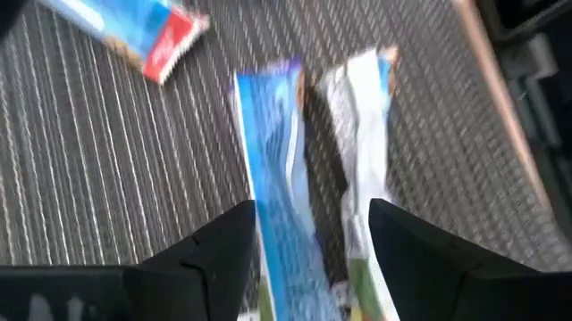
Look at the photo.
Say the depth of the blue bar at (278, 178). Don't use digits. -> one hundred fifteen millimetres
distance camera point (376, 151)
Don't use digits. -> one hundred thirty millimetres
distance camera point (363, 202)
Don't use digits. -> one hundred twenty-five millimetres
